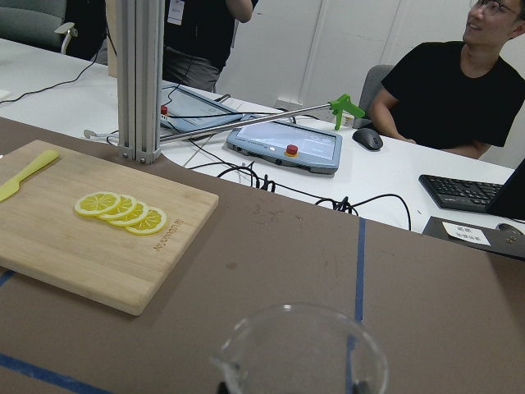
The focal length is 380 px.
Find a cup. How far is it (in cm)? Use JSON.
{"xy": [299, 348], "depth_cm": 35.9}
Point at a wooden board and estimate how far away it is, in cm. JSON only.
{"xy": [90, 258], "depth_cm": 44.0}
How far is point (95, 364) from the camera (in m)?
0.36
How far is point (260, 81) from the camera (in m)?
2.49
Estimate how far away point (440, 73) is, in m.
1.41
